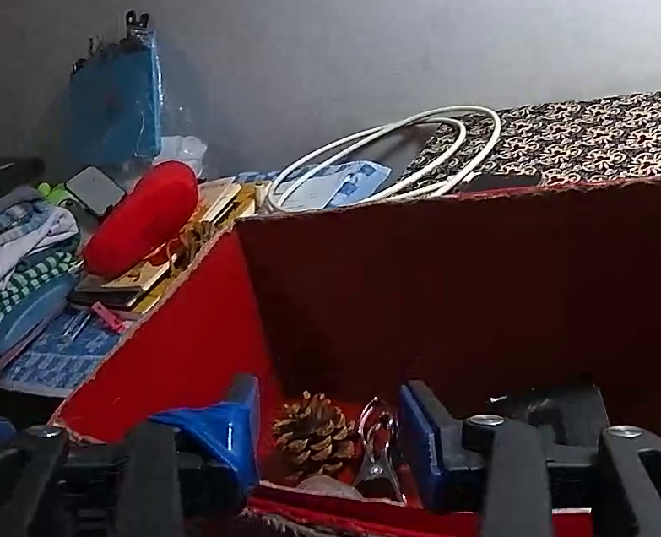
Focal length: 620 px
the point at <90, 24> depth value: 91.7 cm
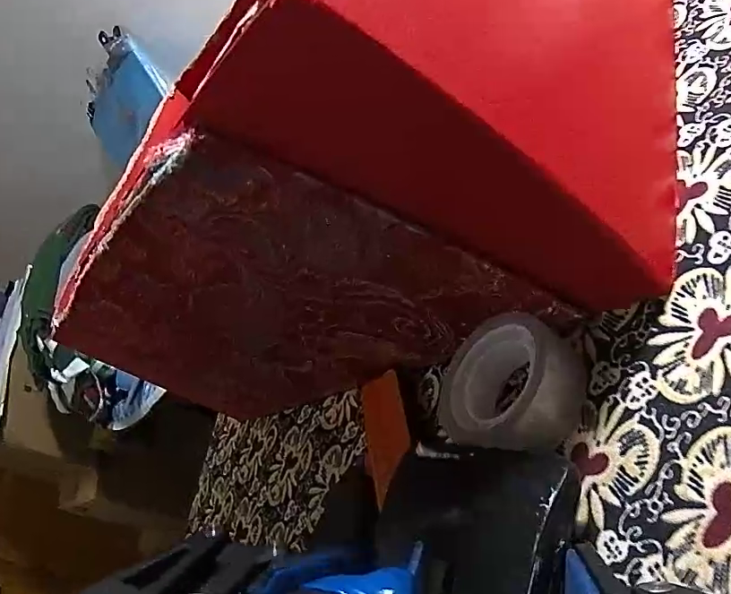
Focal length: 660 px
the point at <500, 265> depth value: 17.3 cm
